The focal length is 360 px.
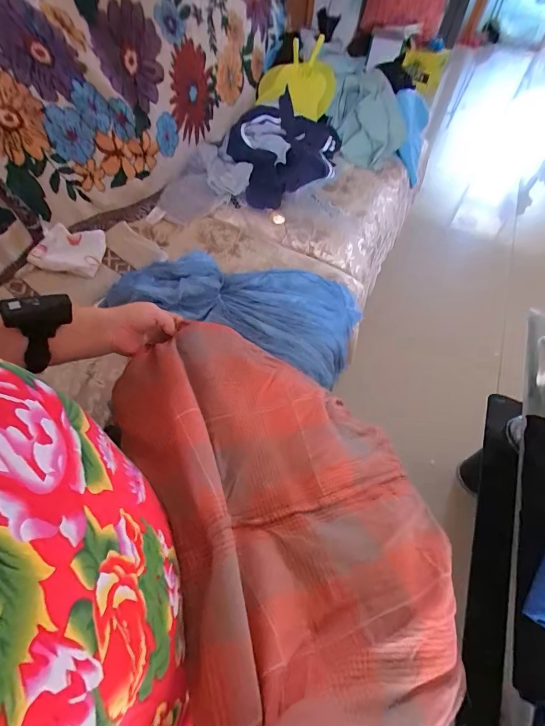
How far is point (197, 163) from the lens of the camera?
1.016 meters

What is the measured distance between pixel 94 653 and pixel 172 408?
0.846 ft

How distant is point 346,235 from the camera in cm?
99.7

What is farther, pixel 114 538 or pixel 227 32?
pixel 227 32

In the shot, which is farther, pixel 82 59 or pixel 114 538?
pixel 82 59

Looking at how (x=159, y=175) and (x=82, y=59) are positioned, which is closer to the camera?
(x=82, y=59)

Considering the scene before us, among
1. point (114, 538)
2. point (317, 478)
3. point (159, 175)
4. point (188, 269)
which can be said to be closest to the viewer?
point (114, 538)

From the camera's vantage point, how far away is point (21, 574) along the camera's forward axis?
183mm

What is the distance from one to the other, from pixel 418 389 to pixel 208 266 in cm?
163.3

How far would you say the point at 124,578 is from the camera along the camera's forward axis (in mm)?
245

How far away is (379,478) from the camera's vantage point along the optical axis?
467 mm

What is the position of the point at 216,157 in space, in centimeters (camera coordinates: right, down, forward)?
(-15.9, -58.2, 101.4)

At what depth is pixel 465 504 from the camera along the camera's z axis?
41.59 inches

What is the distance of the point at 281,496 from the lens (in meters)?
0.427

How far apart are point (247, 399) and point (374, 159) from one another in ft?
3.658

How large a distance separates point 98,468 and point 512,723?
484 millimetres

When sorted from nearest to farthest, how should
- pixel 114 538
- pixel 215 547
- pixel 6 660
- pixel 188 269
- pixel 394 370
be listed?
pixel 6 660 < pixel 114 538 < pixel 215 547 < pixel 188 269 < pixel 394 370

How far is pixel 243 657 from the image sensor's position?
278 millimetres

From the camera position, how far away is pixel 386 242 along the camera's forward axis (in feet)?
3.841

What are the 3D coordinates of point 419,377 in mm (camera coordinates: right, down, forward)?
(829, 80, 2019)

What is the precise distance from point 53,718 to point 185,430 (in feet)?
0.857

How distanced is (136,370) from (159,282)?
259 mm

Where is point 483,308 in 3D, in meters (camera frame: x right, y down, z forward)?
(1.006, -0.263, 1.715)
